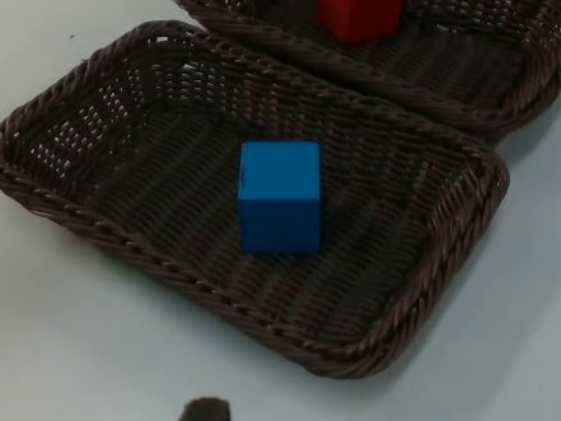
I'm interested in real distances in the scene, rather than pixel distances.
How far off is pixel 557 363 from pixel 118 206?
0.289 metres

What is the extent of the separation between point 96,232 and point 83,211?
18 millimetres

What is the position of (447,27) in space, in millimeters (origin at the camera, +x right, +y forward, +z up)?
(136, 648, 150)

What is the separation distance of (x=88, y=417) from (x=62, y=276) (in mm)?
105

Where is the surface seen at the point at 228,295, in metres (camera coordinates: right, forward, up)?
(-0.027, 0.405, -0.045)

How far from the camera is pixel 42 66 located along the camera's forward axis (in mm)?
642

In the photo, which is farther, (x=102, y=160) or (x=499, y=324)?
(x=102, y=160)

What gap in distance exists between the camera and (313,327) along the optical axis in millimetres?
445

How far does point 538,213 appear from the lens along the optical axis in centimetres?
52.6

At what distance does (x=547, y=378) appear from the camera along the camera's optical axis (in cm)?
43.8

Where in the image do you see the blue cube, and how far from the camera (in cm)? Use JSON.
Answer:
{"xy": [281, 195], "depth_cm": 45.4}

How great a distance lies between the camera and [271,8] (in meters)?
0.668

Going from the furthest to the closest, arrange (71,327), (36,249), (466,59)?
1. (466,59)
2. (36,249)
3. (71,327)

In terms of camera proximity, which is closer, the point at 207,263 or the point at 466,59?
the point at 207,263

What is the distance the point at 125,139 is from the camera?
21.99 inches

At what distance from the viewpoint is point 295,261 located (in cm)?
48.1

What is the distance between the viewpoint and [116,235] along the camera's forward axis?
1.436 ft

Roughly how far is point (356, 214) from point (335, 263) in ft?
0.148
